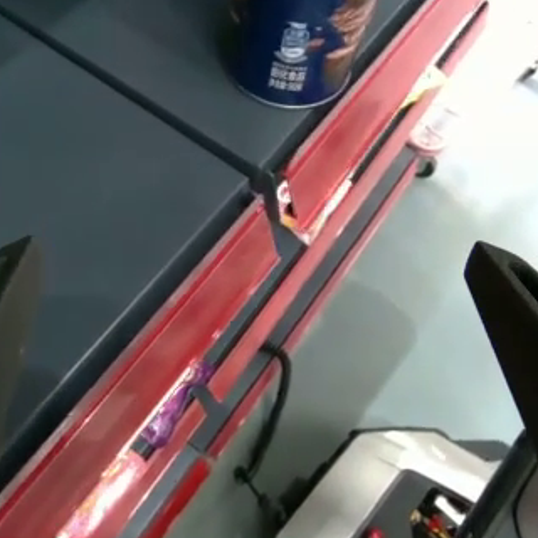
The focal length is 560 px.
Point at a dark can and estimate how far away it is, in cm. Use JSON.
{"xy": [301, 10], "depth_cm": 23.5}
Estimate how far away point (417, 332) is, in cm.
127.7
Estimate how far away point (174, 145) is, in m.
0.266
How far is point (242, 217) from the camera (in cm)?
24.7
